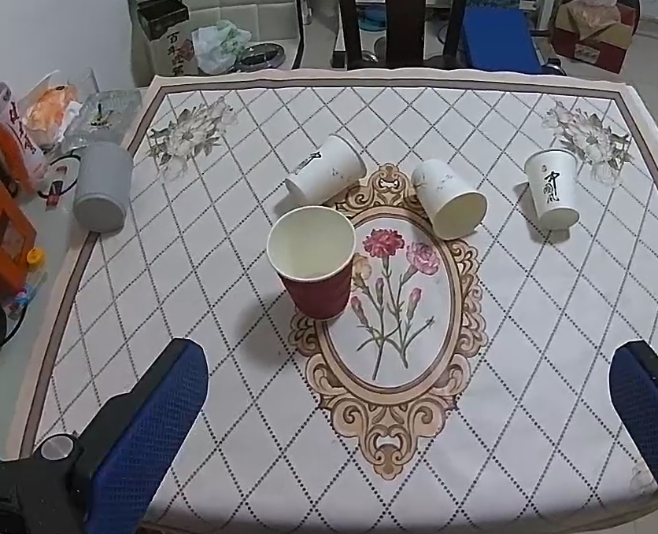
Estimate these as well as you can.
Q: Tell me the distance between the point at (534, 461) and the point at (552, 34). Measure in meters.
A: It comes to 2.228 m.
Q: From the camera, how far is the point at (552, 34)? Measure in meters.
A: 1.986 m from the camera.
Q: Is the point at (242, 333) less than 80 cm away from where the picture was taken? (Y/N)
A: Y
